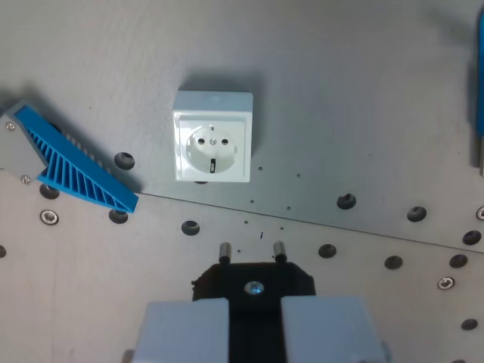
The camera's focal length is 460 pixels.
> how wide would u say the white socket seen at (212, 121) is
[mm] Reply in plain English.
The true width of the white socket seen at (212, 121) is 57 millimeters.
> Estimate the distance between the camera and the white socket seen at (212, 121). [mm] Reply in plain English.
The scene depth at the white socket seen at (212, 121) is 335 millimeters.
